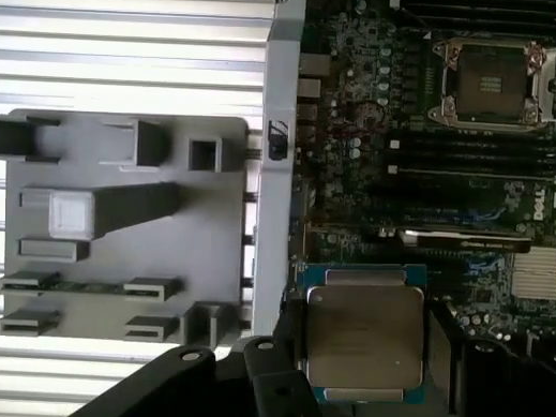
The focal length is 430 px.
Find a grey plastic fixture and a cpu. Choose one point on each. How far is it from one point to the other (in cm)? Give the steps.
Grey plastic fixture: at (117, 212), depth: about 27.5 cm
Cpu: at (362, 337), depth: about 15.5 cm
Gap in the image plane: about 15.6 cm
Depth gap = 27.5 - 15.5 = 12.0 cm
Distance = sqrt(gap in the image plane^2 + depth gap^2) = sqrt(15.6^2 + 12.0^2) = 19.7 cm
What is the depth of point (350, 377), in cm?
15.6
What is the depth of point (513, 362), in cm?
10.9
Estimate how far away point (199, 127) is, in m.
0.381
